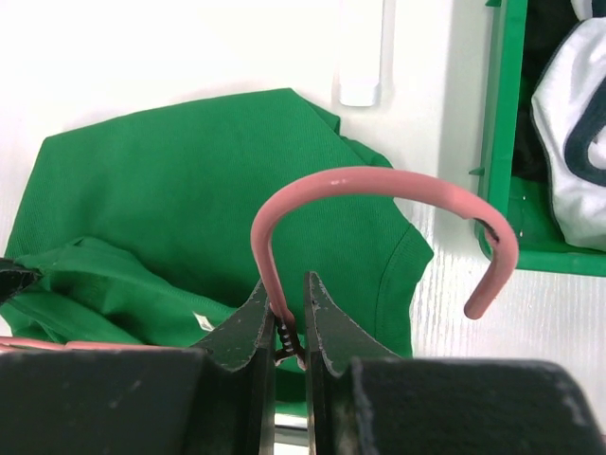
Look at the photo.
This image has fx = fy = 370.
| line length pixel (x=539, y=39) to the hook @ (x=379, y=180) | 251 millimeters |
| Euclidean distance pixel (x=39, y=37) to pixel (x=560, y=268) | 430 millimeters |
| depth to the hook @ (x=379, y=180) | 75 millimeters |
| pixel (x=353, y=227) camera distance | 257 millimeters |
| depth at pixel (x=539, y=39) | 245 millimeters |
